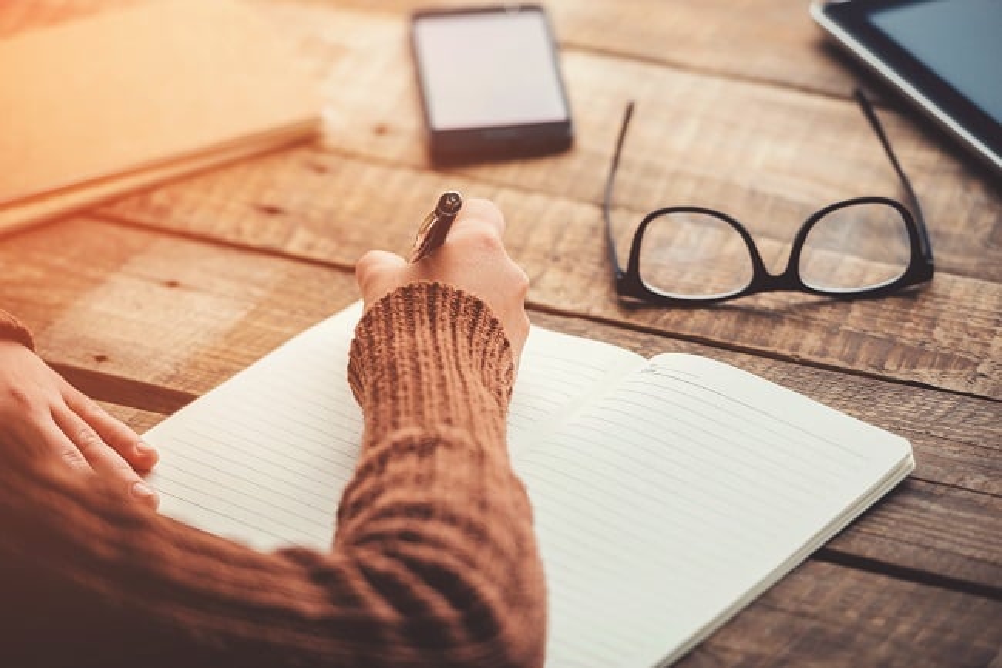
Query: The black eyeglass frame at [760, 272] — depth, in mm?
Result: Estimated at 774 mm.
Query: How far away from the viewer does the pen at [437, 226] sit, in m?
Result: Roughly 0.726 m from the viewpoint.
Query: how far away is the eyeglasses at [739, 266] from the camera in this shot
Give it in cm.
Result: About 80.2 cm.
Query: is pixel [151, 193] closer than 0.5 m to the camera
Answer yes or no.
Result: No
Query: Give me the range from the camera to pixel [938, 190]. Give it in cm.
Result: Its depth is about 83.7 cm.
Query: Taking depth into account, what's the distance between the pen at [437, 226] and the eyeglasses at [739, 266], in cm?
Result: Around 15.6 cm, point to point.
